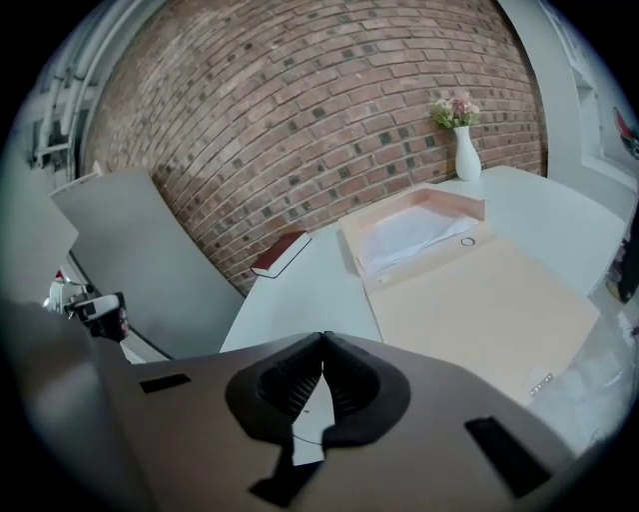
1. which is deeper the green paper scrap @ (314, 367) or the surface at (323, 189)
I can't see the green paper scrap here.
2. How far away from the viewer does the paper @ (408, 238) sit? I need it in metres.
Depth: 0.349 m.
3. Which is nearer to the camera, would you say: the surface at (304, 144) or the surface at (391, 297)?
The surface at (391, 297) is closer.
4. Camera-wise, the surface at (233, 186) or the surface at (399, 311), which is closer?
the surface at (399, 311)
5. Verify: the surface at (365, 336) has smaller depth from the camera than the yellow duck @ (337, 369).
The camera can't see the yellow duck from here.
